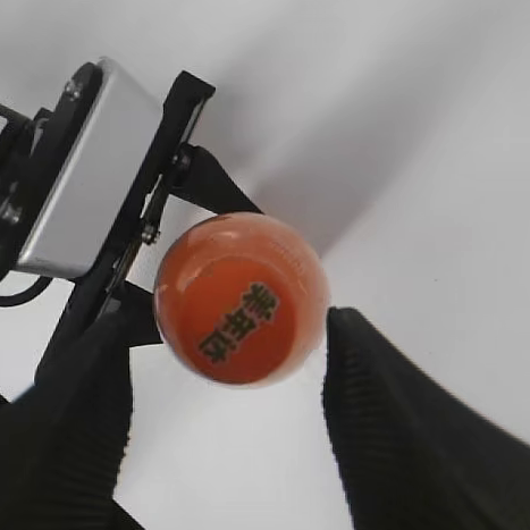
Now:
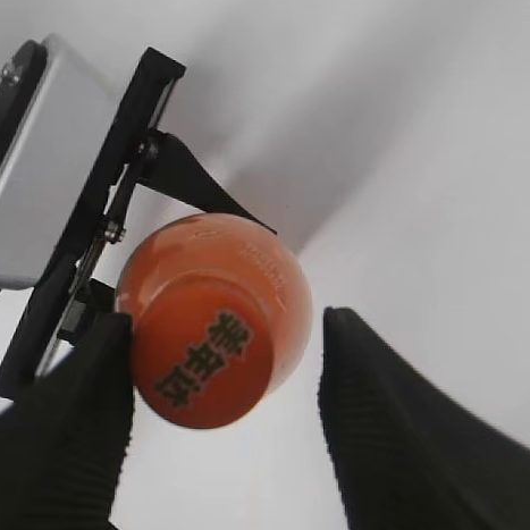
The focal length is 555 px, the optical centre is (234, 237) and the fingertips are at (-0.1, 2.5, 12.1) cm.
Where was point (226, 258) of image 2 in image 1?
[254, 245]
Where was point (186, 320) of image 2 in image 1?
[222, 292]
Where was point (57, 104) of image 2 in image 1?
[111, 116]
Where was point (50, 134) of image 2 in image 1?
[104, 141]
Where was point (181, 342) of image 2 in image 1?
[218, 309]
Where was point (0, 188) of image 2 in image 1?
[61, 187]
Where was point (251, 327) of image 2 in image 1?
[278, 296]
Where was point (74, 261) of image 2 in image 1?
[112, 262]
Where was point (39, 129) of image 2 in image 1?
[95, 137]
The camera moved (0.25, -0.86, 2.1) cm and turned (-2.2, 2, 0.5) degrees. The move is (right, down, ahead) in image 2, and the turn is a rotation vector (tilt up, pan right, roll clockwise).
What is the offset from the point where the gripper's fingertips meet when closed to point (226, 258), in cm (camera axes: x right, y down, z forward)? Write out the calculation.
Match in image 1: (254, 245)
Lens distortion: small
Without the rotation = (254, 245) rotated by (2.2, -2, -0.5) degrees = (235, 224)
Parallax in y = 224 - 258 = -34 px
Pixels from centre = 224 - 237 = -13 px
Depth = (focal length × move down - pixels from centre × move ahead) / parallax = (555 × (-0.86) - (-13) × 2.1) / (-34) = (-477.3 - (-27.3)) / (-34) = -450 / (-34) = 13.2 cm
Right of the camera = (x - centre x) × depth / focal length = (226 - 234) × 13.2 / 555 = -0.2 cm
Down from the camera = (y - centre y) × depth / focal length = (258 - 237) × 13.2 / 555 = 0.5 cm
From the fingertips = (right, down, depth) - fingertips = (-0.2, 0.5, 13.2) - (-0.1, 2.5, 12.1) = (-0.1, -2.0, 1.1) cm
Would closing now pinch that exact spot? no
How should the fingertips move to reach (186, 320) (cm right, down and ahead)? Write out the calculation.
Match in image 1: (222, 292)
Lens distortion: small
Without the rotation = (222, 292) rotated by (2.2, -2, -0.5) degrees = (203, 271)
Parallax in y = 271 - 320 = -49 px
Pixels from centre = 271 - 237 = 34 px
Depth = (focal length × move down - pixels from centre × move ahead) / parallax = (555 × (-0.86) - 34 × 2.1) / (-49) = (-477.3 - 71.4) / (-49) = -548.7 / (-49) = 11.2 cm
Right of the camera = (x - centre x) × depth / focal length = (186 - 234) × 11.2 / 555 = -1.0 cm
Down from the camera = (y - centre y) × depth / focal length = (320 - 237) × 11.2 / 555 = 1.7 cm
From the fingertips = (right, down, depth) - fingertips = (-1.0, 1.7, 11.2) - (-0.1, 2.5, 12.1) = (-0.9, -0.8, -0.9) cm
Would closing now pinch that exact spot? maybe
